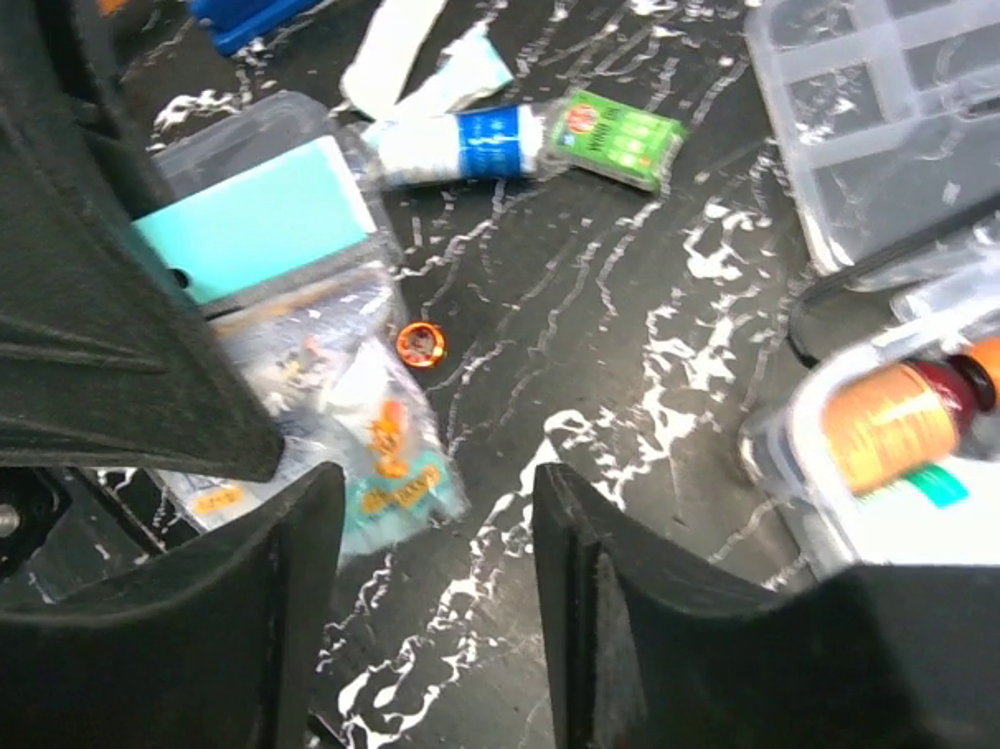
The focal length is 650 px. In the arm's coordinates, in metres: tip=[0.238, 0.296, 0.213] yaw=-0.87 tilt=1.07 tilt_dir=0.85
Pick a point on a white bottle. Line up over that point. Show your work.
White bottle: pixel (936, 517)
Spot straight below the gripper: (441, 474)
Gap right in the picture ≈ 0.162 m
Gap up in the picture ≈ -0.013 m
Picture right, in the arm's axes = (cos(yaw), sin(yaw)) = (cos(-0.87), sin(-0.87)) = (0.645, -0.764)
Picture up, in the arm's axes = (-sin(yaw), cos(yaw)) = (0.764, 0.645)
Move = gap right × picture right + gap up × picture up = 0.162 × (0.645, -0.764) + (-0.013) × (0.764, 0.645) = (0.095, -0.132) m
New position = tip + move = (0.238, 0.296) + (0.095, -0.132) = (0.333, 0.164) m
Length of the move = √(0.095² + (-0.132)²) = 0.163 m
Lined up to begin with (within 0.02 m)? 0.163 ≥ 0.02, so no
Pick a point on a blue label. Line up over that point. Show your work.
Blue label: pixel (489, 131)
Spot straight below the gripper: (441, 474)
Gap right in the picture ≈ -0.019 m, ignoring height (the point only appears right of the landing spot because of the viewpoint)
Gap up in the picture ≈ 0.181 m
Picture right, in the arm's axes = (cos(yaw), sin(yaw)) = (cos(-0.87), sin(-0.87)) = (0.645, -0.764)
Picture up, in the arm's axes = (-sin(yaw), cos(yaw)) = (0.764, 0.645)
Move = gap right × picture right + gap up × picture up = -0.019 × (0.645, -0.764) + 0.181 × (0.764, 0.645) = (0.126, 0.131) m
New position = tip + move = (0.238, 0.296) + (0.126, 0.131) = (0.364, 0.427) m
Length of the move = √(0.126² + 0.131²) = 0.182 m
Lined up to begin with (within 0.02 m)? 0.182 ≥ 0.02, so no
